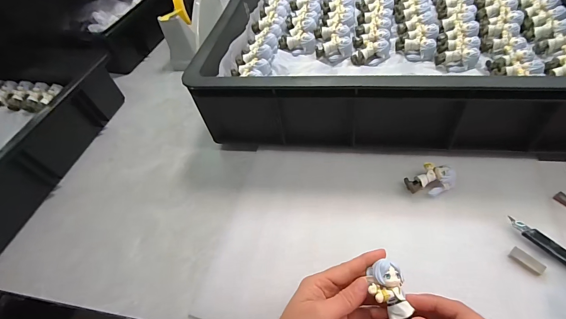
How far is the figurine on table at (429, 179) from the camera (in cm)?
37.9
